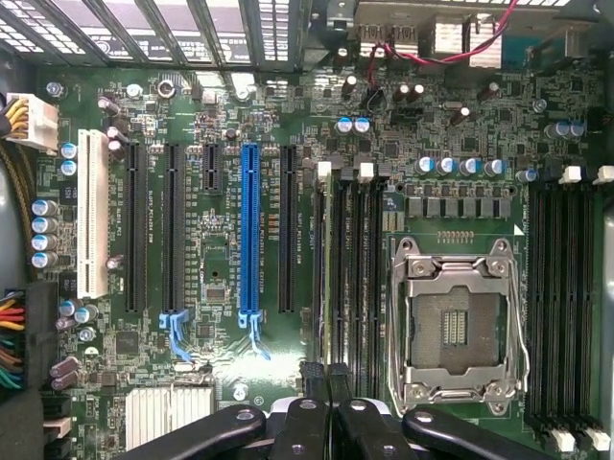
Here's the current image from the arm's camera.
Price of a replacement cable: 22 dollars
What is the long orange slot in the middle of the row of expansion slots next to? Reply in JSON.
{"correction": "There is no orange slot; the brightly coloured long slot is blue", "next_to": "black slots"}
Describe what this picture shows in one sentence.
A black gripper reaches over a green computer motherboard inside a case, with expansion slots on the left and a silver processor socket on the right.
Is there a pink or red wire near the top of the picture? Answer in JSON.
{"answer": "yes"}
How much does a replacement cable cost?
22 dollars
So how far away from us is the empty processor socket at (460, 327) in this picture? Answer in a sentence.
The camera sees the empty processor socket at (460, 327) at a depth of 21.6 cm.
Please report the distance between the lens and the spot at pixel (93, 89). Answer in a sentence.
The camera's distance to the spot at pixel (93, 89) comes out to 20.4 cm.
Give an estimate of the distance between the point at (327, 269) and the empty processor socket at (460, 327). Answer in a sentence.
The distance separating the point at (327, 269) and the empty processor socket at (460, 327) is roughly 8.5 cm.
